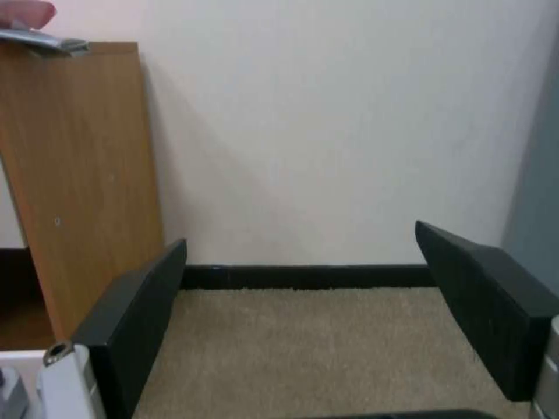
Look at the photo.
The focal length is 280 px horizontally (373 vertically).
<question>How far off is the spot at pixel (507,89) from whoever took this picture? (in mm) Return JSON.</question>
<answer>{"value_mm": 599}</answer>
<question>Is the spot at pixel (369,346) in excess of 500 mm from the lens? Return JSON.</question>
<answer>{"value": true}</answer>
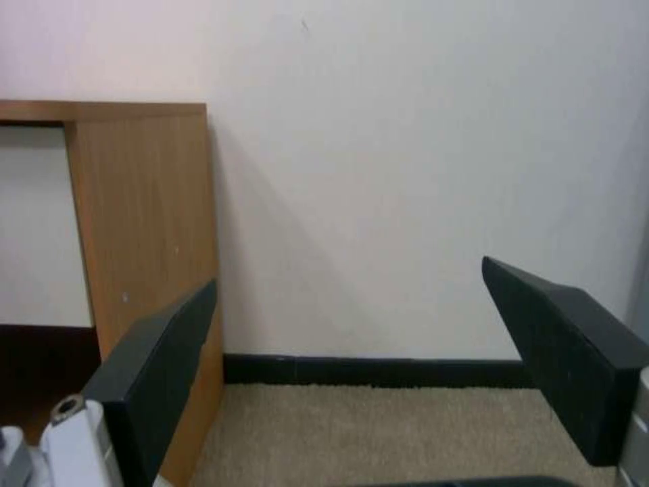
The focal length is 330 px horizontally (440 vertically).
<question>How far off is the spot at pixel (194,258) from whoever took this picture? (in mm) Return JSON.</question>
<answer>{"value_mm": 549}</answer>
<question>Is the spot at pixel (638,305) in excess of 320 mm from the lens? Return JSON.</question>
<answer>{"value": true}</answer>
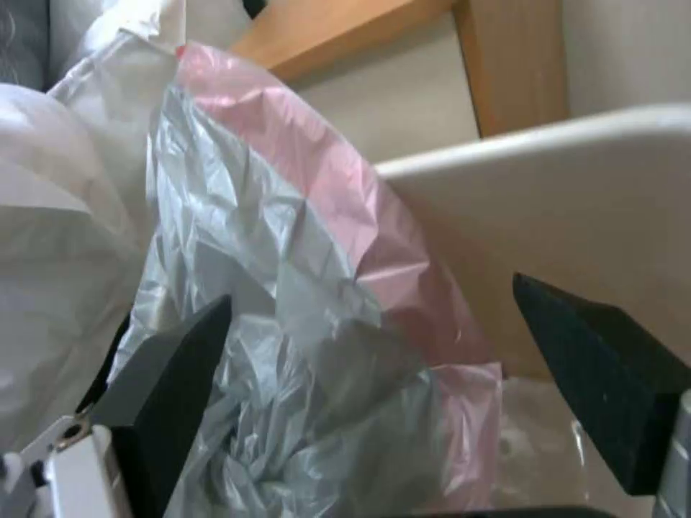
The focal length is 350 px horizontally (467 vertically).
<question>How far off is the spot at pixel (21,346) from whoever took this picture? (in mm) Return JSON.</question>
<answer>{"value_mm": 351}</answer>
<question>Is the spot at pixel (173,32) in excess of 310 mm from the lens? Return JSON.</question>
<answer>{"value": true}</answer>
